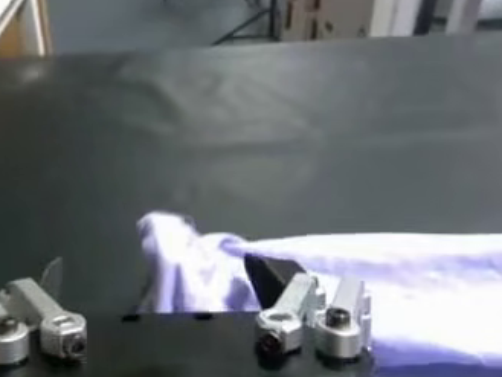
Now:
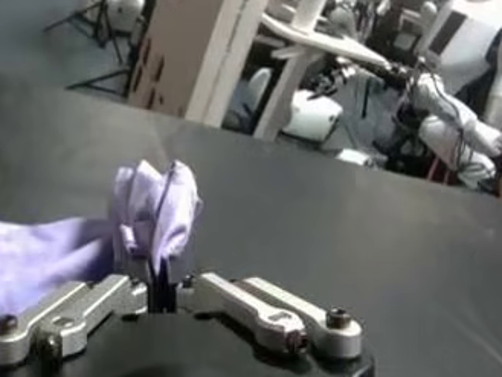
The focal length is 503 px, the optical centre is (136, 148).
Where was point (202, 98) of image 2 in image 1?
[386, 8]
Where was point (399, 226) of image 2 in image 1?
out of view
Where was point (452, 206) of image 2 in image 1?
out of view
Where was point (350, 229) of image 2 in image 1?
out of view
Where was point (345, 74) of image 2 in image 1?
out of view
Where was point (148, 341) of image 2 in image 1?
on the gripper
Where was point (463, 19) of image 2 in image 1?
out of view
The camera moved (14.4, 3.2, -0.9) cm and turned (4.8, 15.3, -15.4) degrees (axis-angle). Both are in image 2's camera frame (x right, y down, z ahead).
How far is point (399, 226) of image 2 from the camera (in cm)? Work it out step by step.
Same point in image 1: out of view, so can't triangulate
Depth by eye ≈ 54.6 cm
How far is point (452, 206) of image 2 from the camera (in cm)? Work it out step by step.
Same point in image 1: out of view, so can't triangulate
Depth by eye ≈ 64.0 cm
